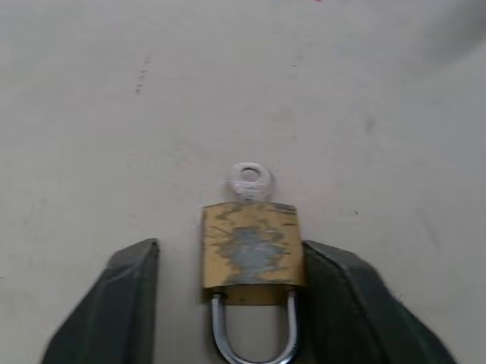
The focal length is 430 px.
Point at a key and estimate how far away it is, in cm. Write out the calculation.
Pixel: (249, 180)
Opposite edges: (228, 182), (273, 182)
Apparent size = 273 − 228 = 45 px
True size ≈ 1.3 cm
Depth = focal length × true size / apparent size = 430 × 1.3 / 45 = 12.4 cm
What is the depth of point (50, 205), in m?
0.115
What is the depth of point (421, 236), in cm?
11.0
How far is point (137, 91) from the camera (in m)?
0.143
